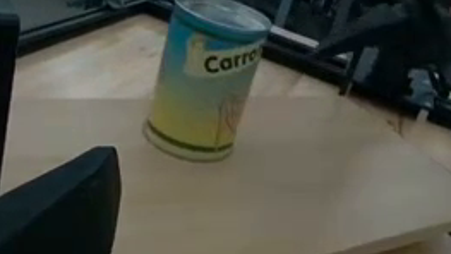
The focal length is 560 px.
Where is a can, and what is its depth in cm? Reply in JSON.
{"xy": [216, 36], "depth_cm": 35.4}
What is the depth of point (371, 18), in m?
0.41
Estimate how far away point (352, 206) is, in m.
0.40
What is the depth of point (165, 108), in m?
0.38
